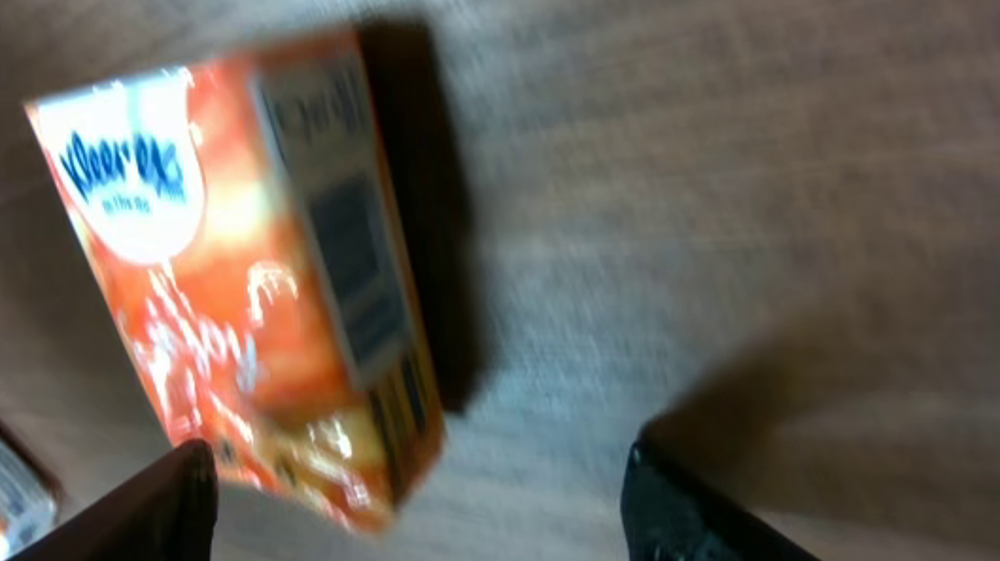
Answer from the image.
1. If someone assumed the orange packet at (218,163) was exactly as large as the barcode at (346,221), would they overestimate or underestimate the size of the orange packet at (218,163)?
underestimate
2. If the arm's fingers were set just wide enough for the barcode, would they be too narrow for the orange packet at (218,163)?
yes
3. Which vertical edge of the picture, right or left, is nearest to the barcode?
left
